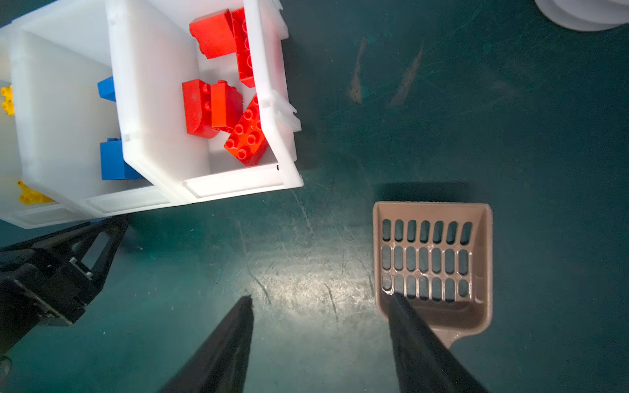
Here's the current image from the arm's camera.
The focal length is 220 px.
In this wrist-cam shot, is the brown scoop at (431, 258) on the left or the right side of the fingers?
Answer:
Hmm, right.
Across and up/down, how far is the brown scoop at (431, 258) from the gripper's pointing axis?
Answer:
Go 10.7 cm right and 6.1 cm down.
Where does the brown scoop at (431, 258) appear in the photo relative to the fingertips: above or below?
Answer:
The brown scoop at (431, 258) appears above the fingertips in the photo.
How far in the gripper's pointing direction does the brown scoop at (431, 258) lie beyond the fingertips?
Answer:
8.7 cm from the fingertips.
